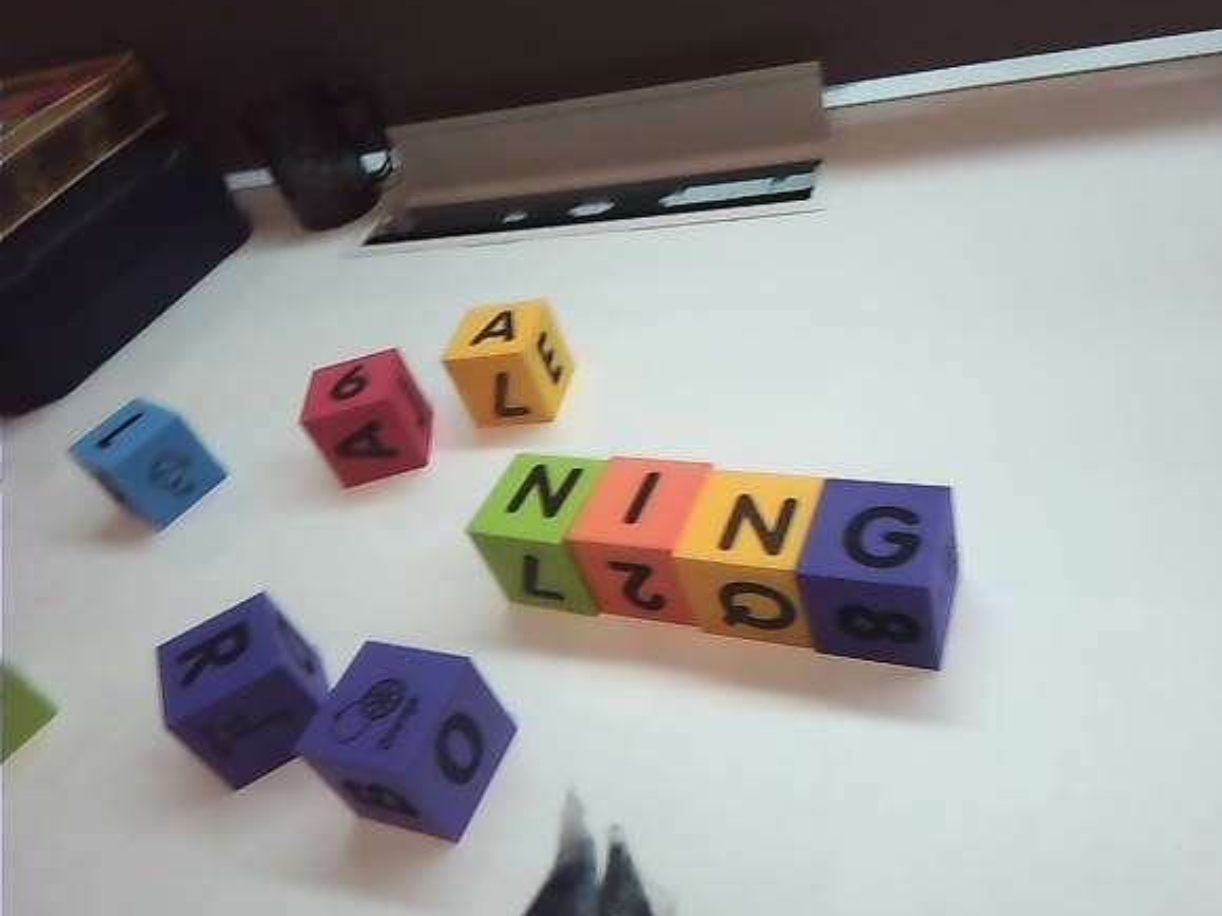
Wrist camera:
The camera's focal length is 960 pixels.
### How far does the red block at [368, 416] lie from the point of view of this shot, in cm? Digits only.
52.8

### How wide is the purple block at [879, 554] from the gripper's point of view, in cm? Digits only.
6.4

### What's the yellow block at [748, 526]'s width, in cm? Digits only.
5.0

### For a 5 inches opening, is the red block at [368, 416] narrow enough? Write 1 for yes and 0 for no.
1

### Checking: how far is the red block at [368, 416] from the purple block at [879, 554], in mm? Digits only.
306

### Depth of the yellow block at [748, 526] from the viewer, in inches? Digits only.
15.3

